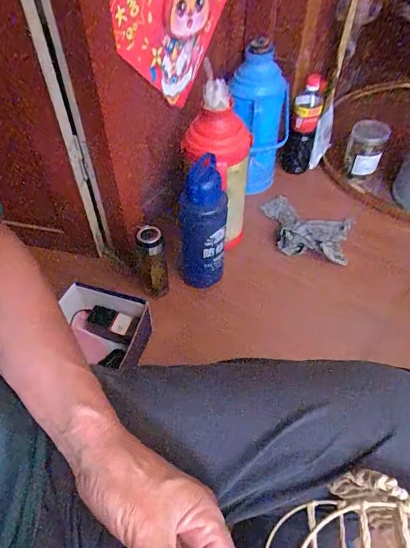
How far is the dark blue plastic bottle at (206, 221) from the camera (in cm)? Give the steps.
Opposite edges: (206, 153), (200, 288)
True size ≈ 30.4 cm
Size in pixels = sqrt((206 - 200)^2 + (288 - 153)^2) = 135 px
Focal length ≈ 390 px
Distance from the camera = focal length * true size / size in pixels = 390 * 30.4 / 135 = 87.8 cm
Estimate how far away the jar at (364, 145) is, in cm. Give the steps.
Opposite edges: (375, 119), (350, 178)
True size ≈ 18.1 cm
Size in pixels = sqrt((375 - 350)^2 + (178 - 119)^2) = 64 px
Distance from the camera = focal length * true size / size in pixels = 390 * 18.1 / 64 = 110.3 cm
